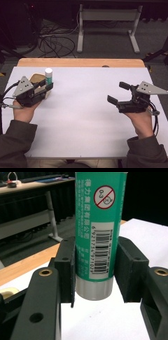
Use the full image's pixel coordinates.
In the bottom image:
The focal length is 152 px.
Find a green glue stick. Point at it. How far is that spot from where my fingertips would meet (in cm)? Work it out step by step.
Where the fingertips would meet: pixel (97, 264), depth ≈ 11.2 cm
Green glue stick: pixel (94, 224), depth ≈ 8.0 cm
Ahead = object depth − fingertip depth = 8.0 − 11.2 = -3.2 cm
Right of the fingertips ≈ -0.5 cm
Down from the fingertips ≈ -2.3 cm
Total distance = √(ahead² + right² + down²) = √((-3.2)² + (-0.5)² + (-2.3)²) = 4.0 cm
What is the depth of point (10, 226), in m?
1.573
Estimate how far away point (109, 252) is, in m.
0.089
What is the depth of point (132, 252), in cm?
8.4
